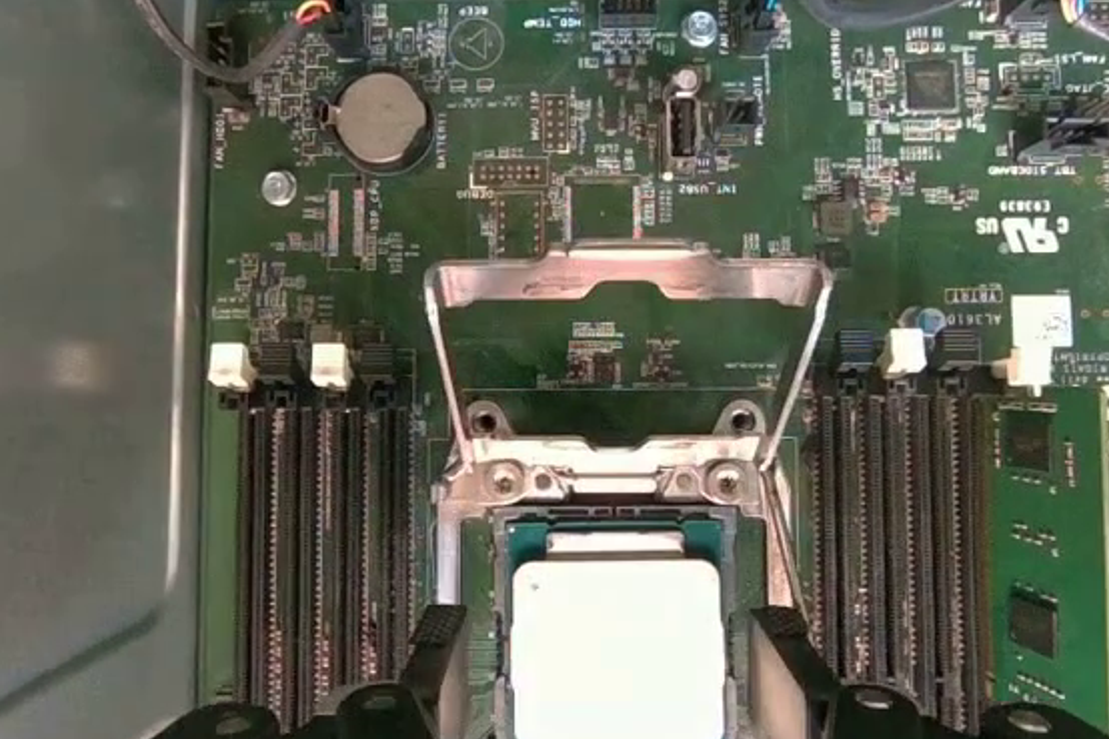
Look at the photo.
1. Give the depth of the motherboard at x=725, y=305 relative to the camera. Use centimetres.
17.9 cm
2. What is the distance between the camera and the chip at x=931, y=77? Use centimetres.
17.7 cm
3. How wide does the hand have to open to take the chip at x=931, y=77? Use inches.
0.5 in
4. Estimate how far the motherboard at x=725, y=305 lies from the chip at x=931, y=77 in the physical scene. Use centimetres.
6.9 cm
